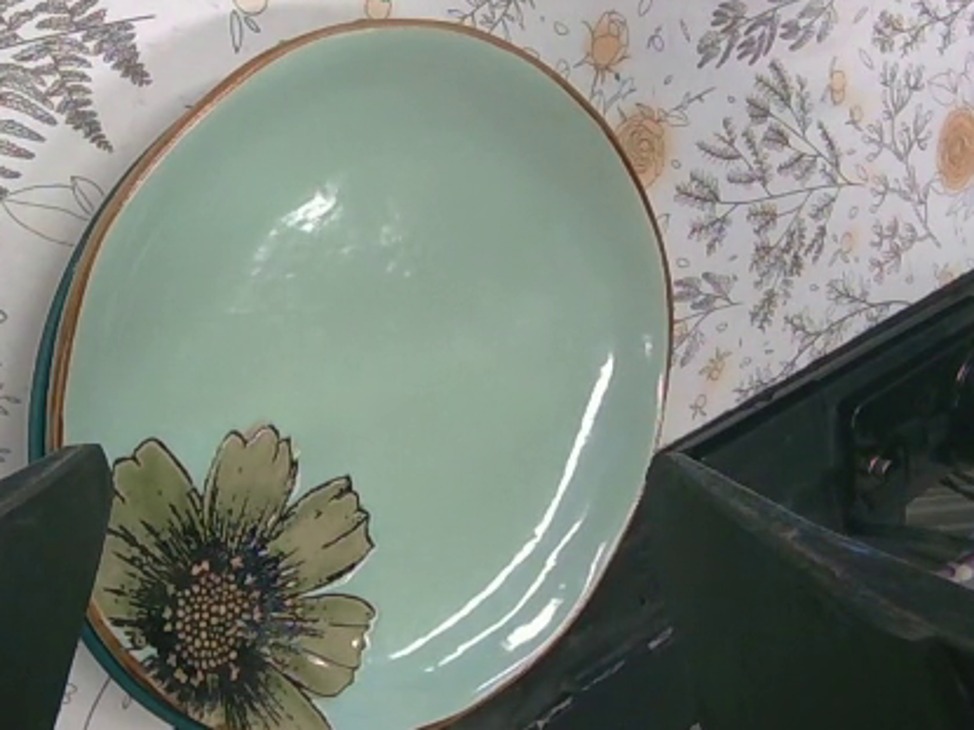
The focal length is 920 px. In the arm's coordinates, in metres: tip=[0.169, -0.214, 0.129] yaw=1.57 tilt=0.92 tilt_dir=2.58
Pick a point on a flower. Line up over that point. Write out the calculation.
Flower: pixel (217, 571)
Spot straight below the gripper: (163, 392)
Gap right in the picture ≈ 0.014 m
Gap up in the picture ≈ -0.049 m
Picture right, in the arm's axes = (cos(yaw), sin(yaw)) = (cos(1.57), sin(1.57)) = (0.001, 1.000)
Picture up, in the arm's axes = (-sin(yaw), cos(yaw)) = (-1.000, 0.001)
Move = gap right * picture right + gap up * picture up = 0.014 * (0.001, 1.000) + (-0.049) * (-1.000, 0.001) = (0.049, 0.014) m
New position = tip + move = (0.169, -0.214) + (0.049, 0.014) = (0.218, -0.200) m
Length of the move = sqrt(0.049^2 + 0.014^2) = 0.051 m
Already lined up (within 0.02 m)? 0.051 >= 0.02, so no
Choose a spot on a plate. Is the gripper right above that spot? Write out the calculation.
Plate: pixel (362, 329)
Spot straight below the gripper: (163, 392)
Gap right in the picture ≈ 0.060 m
Gap up in the picture ≈ 0.012 m
Picture right, in the arm's axes = (cos(yaw), sin(yaw)) = (cos(1.57), sin(1.57)) = (0.001, 1.000)
Picture up, in the arm's axes = (-sin(yaw), cos(yaw)) = (-1.000, 0.001)
Move = gap right * picture right + gap up * picture up = 0.060 * (0.001, 1.000) + 0.012 * (-1.000, 0.001) = (-0.012, 0.060) m
New position = tip + move = (0.169, -0.214) + (-0.012, 0.060) = (0.157, -0.154) m
Length of the move = sqrt((-0.012)^2 + 0.060^2) = 0.061 m
Lined up (within 0.02 m)? 0.061 >= 0.02, so no
